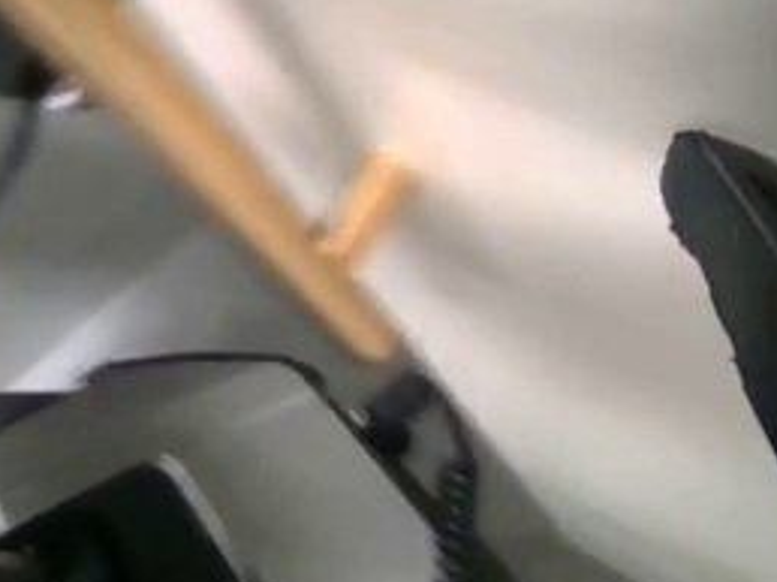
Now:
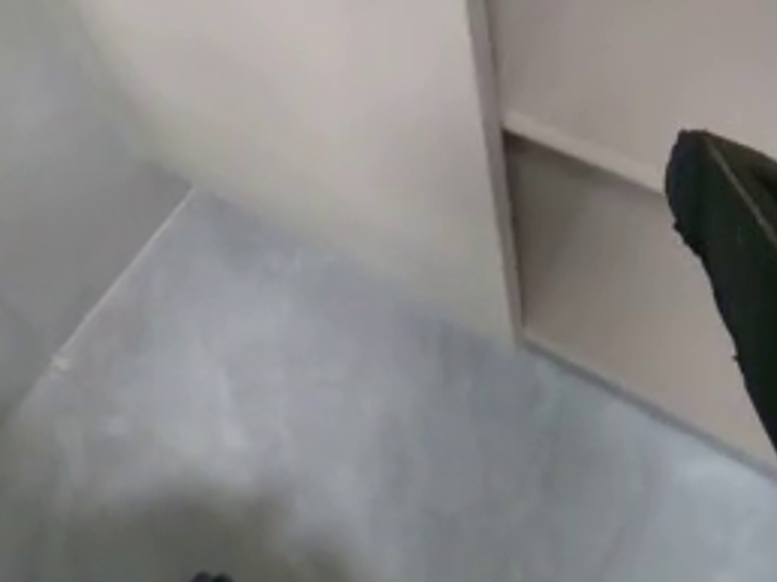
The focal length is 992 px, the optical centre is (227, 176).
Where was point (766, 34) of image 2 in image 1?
out of view
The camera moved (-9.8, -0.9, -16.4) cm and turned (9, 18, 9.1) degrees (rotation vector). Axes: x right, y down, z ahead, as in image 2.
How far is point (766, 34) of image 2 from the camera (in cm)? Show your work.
In image 1: out of view, so can't triangulate
Estimated depth ≈ 57.0 cm
